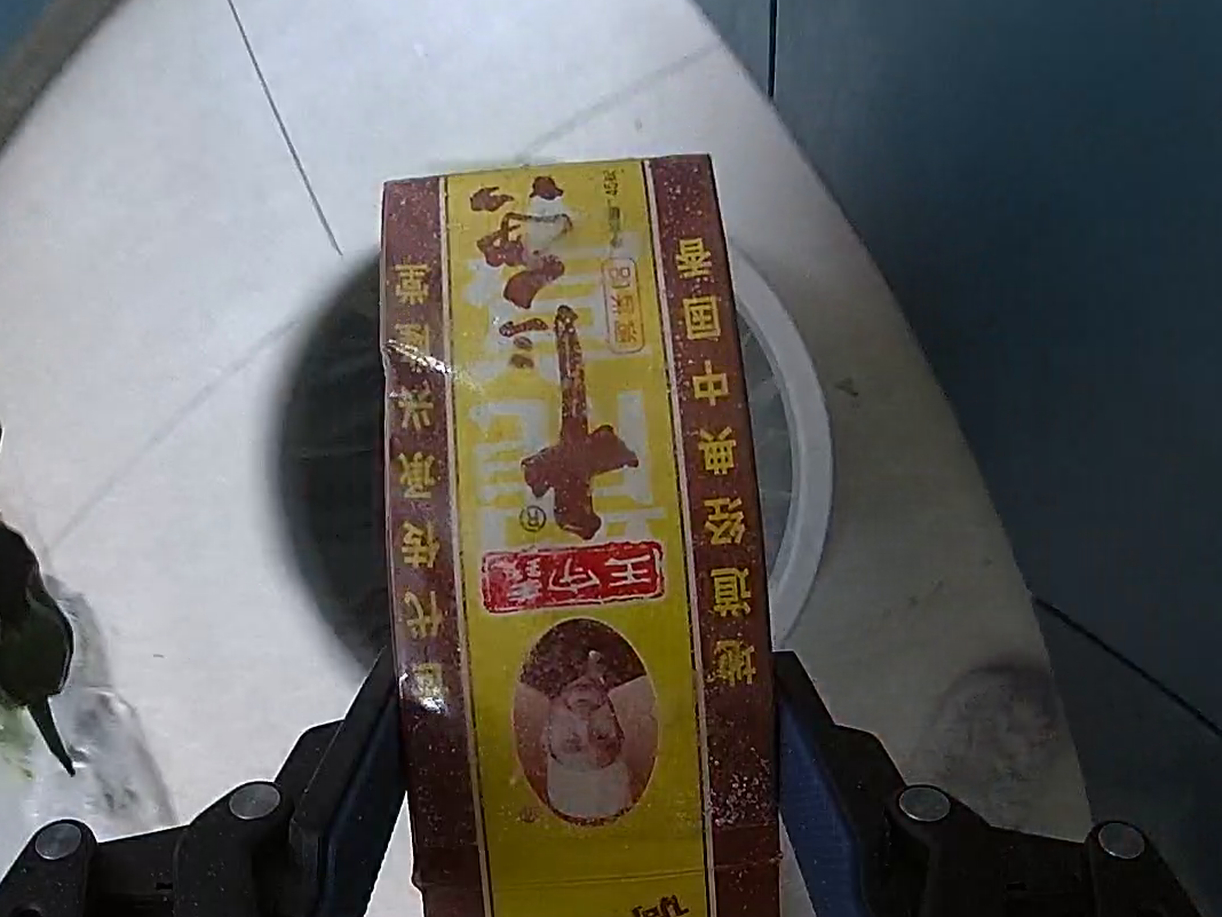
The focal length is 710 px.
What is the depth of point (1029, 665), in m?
0.470
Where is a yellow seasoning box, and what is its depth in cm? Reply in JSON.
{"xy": [570, 483], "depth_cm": 10.1}
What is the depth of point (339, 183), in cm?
55.7
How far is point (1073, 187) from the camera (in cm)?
14.1
